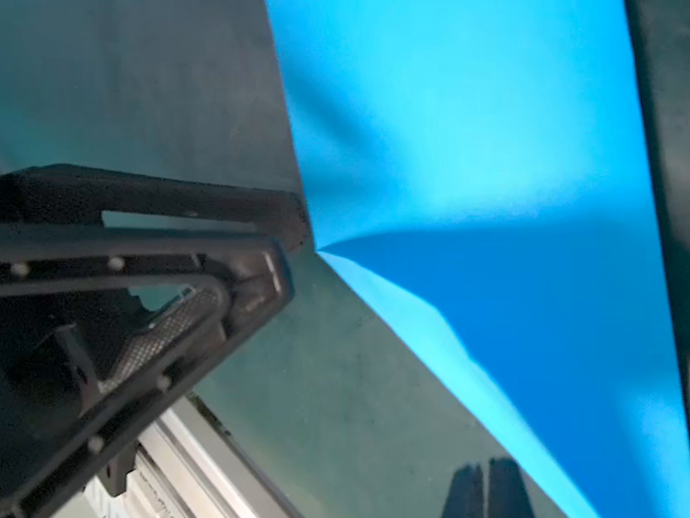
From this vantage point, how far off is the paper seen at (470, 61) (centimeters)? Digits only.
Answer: 12.7
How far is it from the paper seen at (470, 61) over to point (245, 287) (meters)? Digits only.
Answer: 0.072
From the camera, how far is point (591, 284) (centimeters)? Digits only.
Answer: 12.0
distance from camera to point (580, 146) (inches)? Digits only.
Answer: 4.5
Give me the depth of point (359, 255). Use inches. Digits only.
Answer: 6.6
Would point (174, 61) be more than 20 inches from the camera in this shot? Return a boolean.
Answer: False
